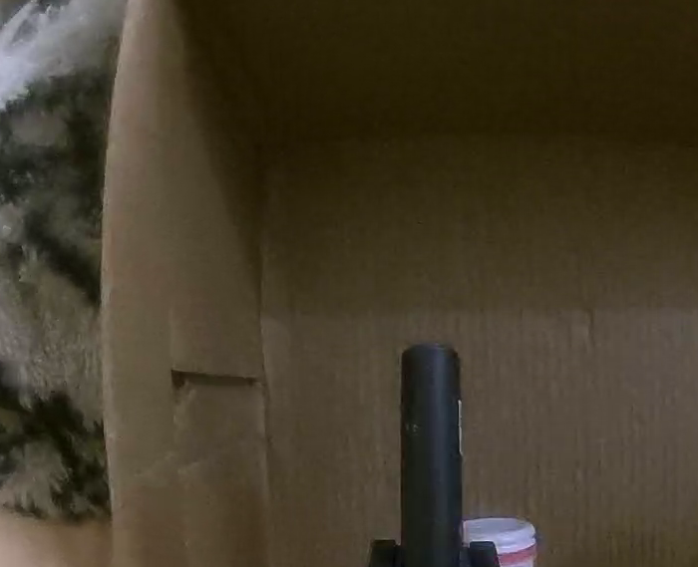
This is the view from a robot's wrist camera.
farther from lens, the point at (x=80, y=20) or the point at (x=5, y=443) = point at (x=5, y=443)
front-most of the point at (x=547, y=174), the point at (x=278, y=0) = point at (x=278, y=0)
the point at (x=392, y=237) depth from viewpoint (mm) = 194
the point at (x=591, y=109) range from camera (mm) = 170
